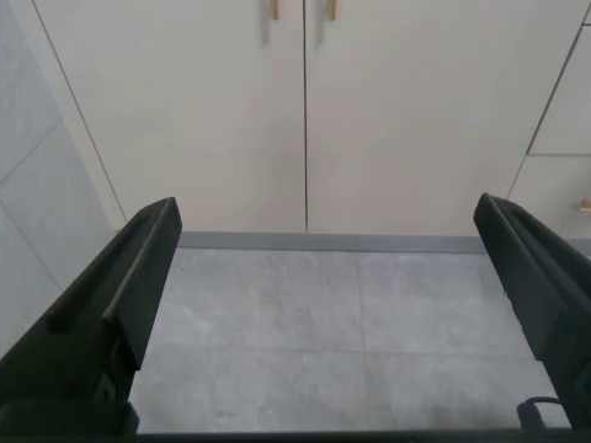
how far past the spot at <527, 149> is the spot at <413, 243>, depth-wise
Measure in centimeters. Just the number.
Answer:
25.0
how far past the spot at <387, 38> is the spot at <288, 282>, depth-wise
Measure in centimeters. Just the number.
Answer:
32.4
how far past the spot at <25, 308> is the spot at <224, 358>, depth-wise
Measure in centimeters. Just the number.
Answer:
14.4
